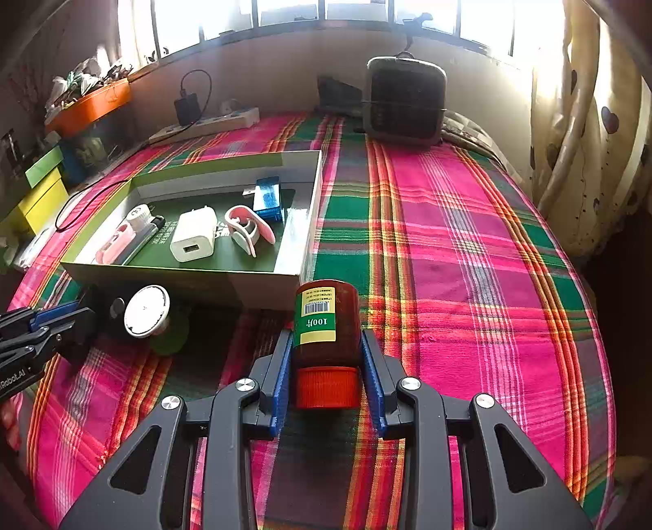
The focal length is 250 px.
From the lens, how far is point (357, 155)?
28.8 cm

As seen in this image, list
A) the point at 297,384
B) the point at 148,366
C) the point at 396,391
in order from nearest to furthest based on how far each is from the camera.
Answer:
the point at 396,391 → the point at 297,384 → the point at 148,366

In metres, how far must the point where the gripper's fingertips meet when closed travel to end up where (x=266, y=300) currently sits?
0.041

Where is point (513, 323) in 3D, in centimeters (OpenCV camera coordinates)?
(12.9, 3.4, 13.3)

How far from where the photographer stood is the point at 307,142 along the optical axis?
32.2cm

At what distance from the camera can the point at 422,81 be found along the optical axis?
0.783 ft

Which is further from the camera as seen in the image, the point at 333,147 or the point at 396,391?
the point at 333,147

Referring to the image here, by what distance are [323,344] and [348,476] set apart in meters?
0.068

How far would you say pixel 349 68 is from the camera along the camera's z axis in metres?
0.377

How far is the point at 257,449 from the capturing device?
97 mm

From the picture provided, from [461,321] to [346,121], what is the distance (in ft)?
1.340

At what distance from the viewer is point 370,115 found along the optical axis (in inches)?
11.67

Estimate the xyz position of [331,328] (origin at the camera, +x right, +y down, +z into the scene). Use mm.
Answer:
(3, 22, 100)

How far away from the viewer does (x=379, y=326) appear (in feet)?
0.457

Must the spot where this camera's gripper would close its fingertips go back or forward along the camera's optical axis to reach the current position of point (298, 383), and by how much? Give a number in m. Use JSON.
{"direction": "back", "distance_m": 0.032}

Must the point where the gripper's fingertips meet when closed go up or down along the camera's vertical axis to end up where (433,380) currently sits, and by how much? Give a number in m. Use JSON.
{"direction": "down", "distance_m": 0.020}

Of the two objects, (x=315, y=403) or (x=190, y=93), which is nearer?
(x=315, y=403)

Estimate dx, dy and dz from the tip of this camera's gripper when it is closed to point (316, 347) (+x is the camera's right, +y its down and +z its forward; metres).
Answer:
(-0.004, -0.007, -0.032)

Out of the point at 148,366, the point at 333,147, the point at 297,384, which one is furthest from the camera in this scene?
the point at 333,147

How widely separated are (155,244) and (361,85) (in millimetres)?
472

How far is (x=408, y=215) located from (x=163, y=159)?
1.379 feet

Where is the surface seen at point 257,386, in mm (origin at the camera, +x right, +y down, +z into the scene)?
(-23, 38, 78)

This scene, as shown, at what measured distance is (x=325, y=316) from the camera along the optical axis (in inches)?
4.04

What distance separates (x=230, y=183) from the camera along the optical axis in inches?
9.29

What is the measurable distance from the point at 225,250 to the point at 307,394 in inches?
5.14

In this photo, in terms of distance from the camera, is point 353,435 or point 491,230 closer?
point 353,435

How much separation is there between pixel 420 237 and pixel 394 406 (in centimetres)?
14.7
